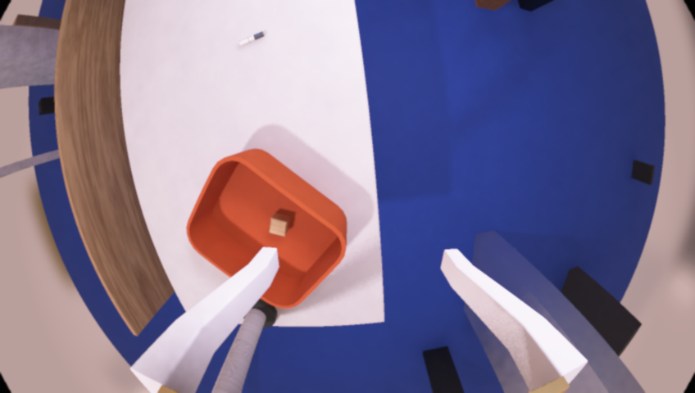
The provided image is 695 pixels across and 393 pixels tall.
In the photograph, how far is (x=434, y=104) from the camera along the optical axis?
3.983ft

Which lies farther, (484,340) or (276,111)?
(484,340)

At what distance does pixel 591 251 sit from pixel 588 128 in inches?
50.79

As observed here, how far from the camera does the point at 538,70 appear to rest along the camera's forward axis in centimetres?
109.8

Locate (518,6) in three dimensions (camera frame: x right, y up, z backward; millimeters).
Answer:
(1141, 1272, -965)

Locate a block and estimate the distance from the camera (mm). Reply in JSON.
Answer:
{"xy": [279, 224], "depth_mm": 394}

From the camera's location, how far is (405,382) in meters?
1.999

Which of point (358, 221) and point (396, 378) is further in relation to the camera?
point (396, 378)

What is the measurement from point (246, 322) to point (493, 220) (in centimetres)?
155.5

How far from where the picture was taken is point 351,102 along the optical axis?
364 millimetres

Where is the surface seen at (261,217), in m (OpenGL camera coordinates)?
(-0.158, -0.038, -0.422)

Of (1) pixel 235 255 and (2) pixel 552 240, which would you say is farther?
(2) pixel 552 240

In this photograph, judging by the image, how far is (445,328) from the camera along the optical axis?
67.79 inches

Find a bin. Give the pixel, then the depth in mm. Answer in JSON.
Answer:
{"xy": [245, 223], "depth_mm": 426}

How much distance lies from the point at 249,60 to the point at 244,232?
0.315m

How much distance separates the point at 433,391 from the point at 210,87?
2209 mm

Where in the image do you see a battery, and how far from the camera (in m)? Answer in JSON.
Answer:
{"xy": [252, 38], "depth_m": 0.320}

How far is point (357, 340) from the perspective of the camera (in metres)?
1.752

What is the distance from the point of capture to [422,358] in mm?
1851

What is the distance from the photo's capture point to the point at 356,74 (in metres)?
0.350
